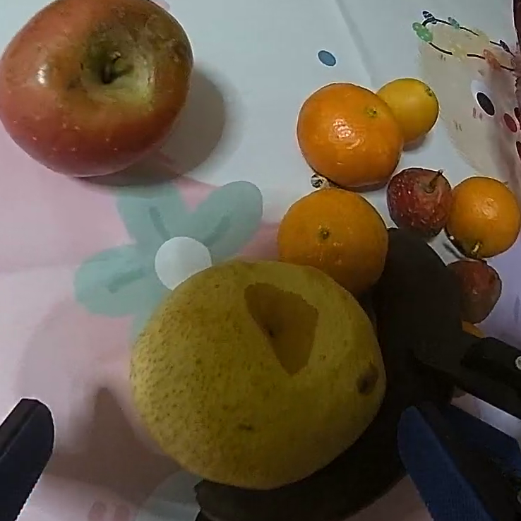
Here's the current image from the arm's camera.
Would moving the orange seen at x=350, y=138 leftward in the camera view bring it horizontally closer to the apple seen at x=91, y=81?
Answer: yes
Which way should a wrist camera swing, right or left, to re-center its view from the orange seen at x=350, y=138 to the apple seen at x=91, y=81?
Answer: left
Which is nearer to bumping into the top border of the picture: the apple seen at x=91, y=81 or the large yellow-green pear seen at x=256, y=374?
Answer: the apple
